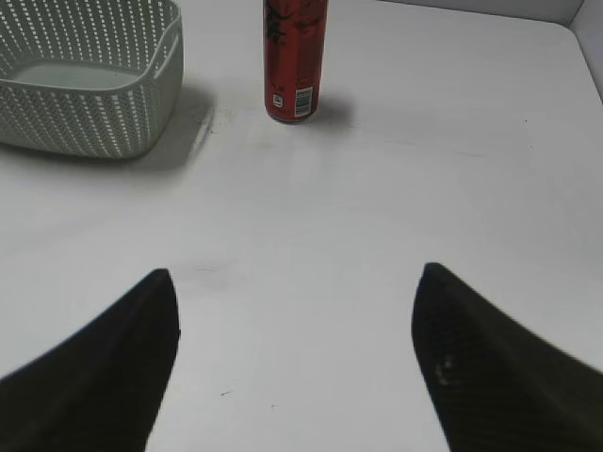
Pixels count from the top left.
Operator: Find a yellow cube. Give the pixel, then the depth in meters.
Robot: not in view
Operator: Point to the basket, then give the depth in meters.
Robot: (x=94, y=81), 0.487 meters
Operator: Which has the larger distance to the camera, the surface at (x=342, y=287) or the surface at (x=334, y=78)?
Robot: the surface at (x=334, y=78)
